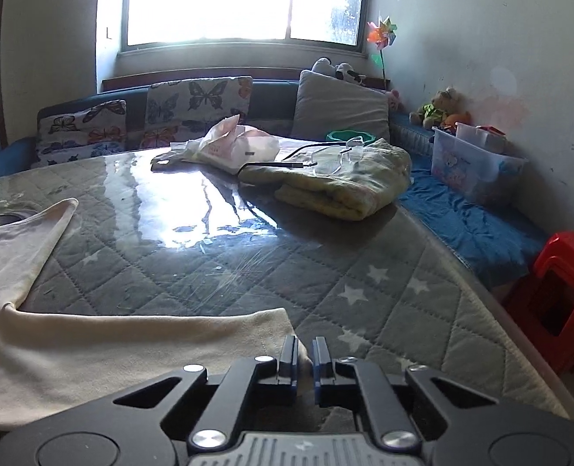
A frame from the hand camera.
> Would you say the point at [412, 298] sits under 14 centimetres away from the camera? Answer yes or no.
No.
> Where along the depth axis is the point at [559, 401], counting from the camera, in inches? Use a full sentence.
The distance between the lens and the point at [559, 401] is 5.9 inches.
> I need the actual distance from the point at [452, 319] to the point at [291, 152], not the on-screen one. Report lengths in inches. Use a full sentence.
A straight line from the point at [452, 319] to the point at [291, 152] would be 14.3 inches long.
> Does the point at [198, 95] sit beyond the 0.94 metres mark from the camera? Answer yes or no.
Yes.
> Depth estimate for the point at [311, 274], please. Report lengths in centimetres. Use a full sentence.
The distance between the lens and the point at [311, 274] is 27.0 centimetres.
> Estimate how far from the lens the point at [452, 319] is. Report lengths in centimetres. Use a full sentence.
From the viewpoint of this photo, the point at [452, 319] is 22.7 centimetres away.
